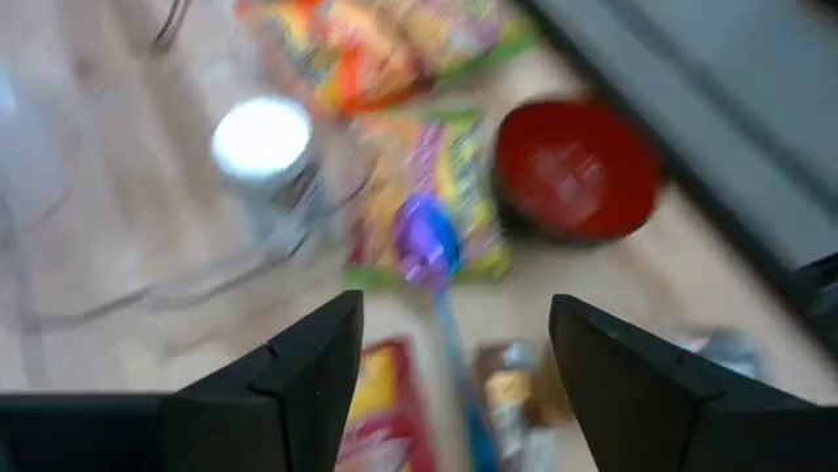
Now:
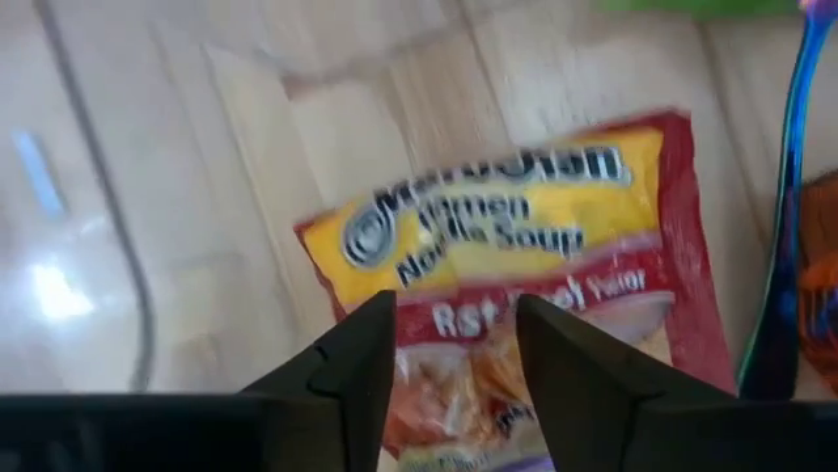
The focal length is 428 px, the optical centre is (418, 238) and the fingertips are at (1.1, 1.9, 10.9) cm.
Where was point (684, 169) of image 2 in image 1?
[408, 367]
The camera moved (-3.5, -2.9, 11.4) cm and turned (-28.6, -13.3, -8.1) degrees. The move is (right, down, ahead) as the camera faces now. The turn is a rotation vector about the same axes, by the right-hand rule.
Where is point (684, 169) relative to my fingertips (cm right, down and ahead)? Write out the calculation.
Match in image 1: (408, 367)
Lens distortion: small
Corrected for the turn = (408, 367) rotated by (28.6, 13.3, 8.1) degrees = (507, 153)
Parallax in x = 507 − 684 = -177 px
Pixels from centre = 507 − 418 = 89 px
Depth = (focal length × move right − pixels from centre × move ahead) ÷ parallax = (428 × (-3.5) − 89 × 11.4) ÷ (-177) = (-1498 − 1014.6) ÷ (-177) = -2512.6 ÷ (-177) = 14.2 cm
Right of the camera = (x − centre x) × depth ÷ focal length = (684 − 418) × 14.2 ÷ 428 = 8.8 cm
Down from the camera = (y − centre y) × depth ÷ focal length = (169 − 238) × 14.2 ÷ 428 = -2.3 cm
From the fingertips = (right, down, depth) − fingertips = (8.8, -2.3, 14.2) − (1.1, 1.9, 10.9) = (7.7, -4.2, 3.3) cm
Is that point where the fingertips would close? no
